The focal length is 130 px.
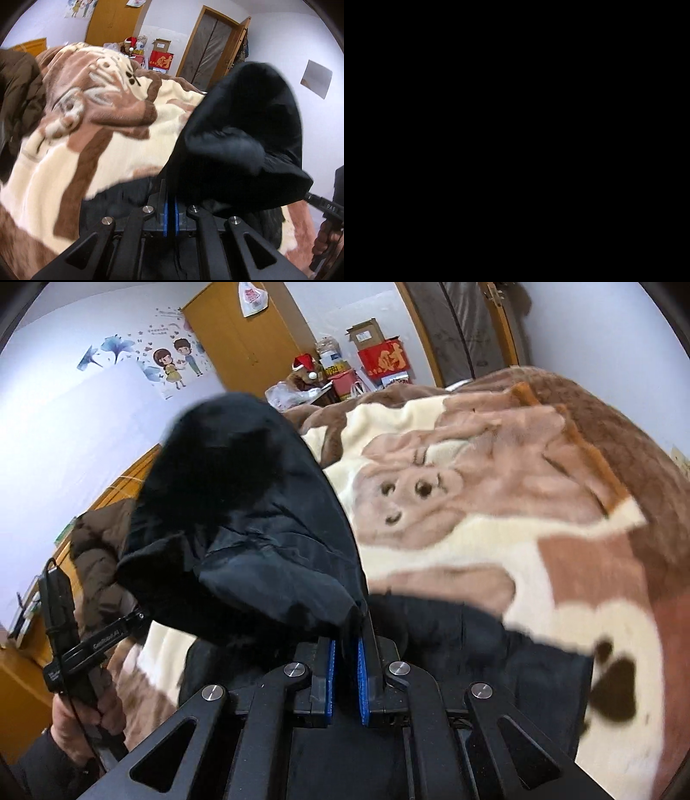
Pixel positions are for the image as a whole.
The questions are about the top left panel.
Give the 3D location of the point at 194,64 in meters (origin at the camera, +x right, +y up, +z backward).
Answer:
(0.531, 1.790, -2.416)

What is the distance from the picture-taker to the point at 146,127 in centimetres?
45.9

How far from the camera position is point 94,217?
0.568 feet

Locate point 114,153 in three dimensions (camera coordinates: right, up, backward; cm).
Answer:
(-15.2, -1.6, -34.0)

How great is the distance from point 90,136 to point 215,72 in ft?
9.224

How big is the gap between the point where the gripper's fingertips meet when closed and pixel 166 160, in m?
0.253

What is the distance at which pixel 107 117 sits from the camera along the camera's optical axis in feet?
1.320

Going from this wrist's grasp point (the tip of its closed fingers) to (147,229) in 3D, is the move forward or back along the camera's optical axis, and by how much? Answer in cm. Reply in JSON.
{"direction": "back", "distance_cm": 7.0}

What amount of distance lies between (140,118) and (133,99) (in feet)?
0.410

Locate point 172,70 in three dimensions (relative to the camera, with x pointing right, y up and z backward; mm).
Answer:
(57, 1491, -2272)

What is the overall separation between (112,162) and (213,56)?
303.0 centimetres

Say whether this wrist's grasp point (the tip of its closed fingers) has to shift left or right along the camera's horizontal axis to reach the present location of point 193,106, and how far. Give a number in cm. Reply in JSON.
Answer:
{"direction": "right", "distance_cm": 13.7}

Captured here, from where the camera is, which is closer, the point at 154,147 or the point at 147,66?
the point at 154,147

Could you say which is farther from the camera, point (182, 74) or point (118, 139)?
point (182, 74)

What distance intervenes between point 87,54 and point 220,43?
2907 mm

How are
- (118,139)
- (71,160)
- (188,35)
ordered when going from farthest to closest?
(188,35) → (118,139) → (71,160)

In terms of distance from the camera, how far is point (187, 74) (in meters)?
2.585

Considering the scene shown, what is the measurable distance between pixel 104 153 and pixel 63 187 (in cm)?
14.8

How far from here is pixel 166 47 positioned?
6.040 ft

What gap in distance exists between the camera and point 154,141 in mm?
412

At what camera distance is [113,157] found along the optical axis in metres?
0.330

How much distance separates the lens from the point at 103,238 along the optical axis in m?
0.048

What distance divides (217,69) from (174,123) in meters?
2.501

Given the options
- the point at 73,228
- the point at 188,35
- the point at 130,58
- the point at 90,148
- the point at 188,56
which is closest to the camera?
the point at 73,228

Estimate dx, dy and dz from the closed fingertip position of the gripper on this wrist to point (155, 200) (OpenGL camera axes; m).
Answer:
(-0.010, -0.002, 0.044)

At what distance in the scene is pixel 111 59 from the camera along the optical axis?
16.44 inches

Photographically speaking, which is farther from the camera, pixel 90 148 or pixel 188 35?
pixel 188 35
